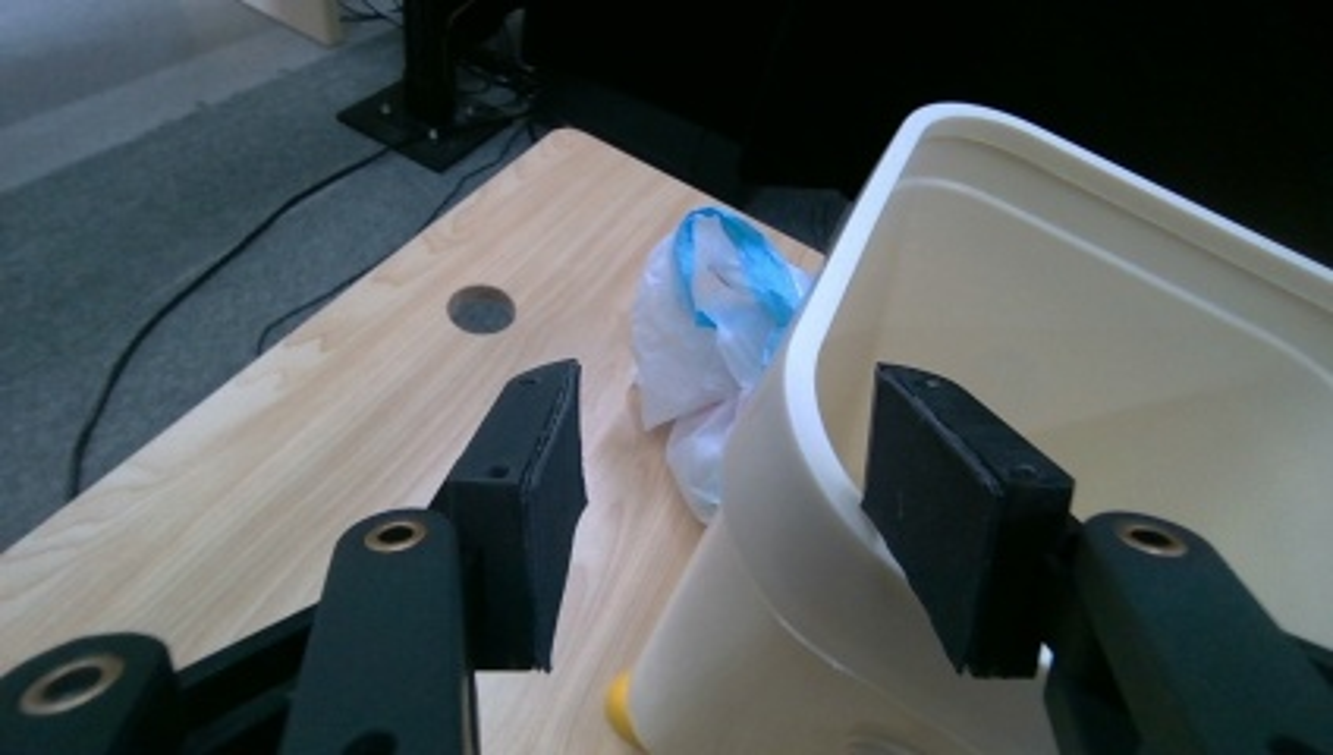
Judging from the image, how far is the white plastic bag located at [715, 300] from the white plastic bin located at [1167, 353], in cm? 22.3 centimetres
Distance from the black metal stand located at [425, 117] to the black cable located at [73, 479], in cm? 103.6 centimetres
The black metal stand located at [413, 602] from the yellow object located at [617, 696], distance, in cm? 31.8 centimetres
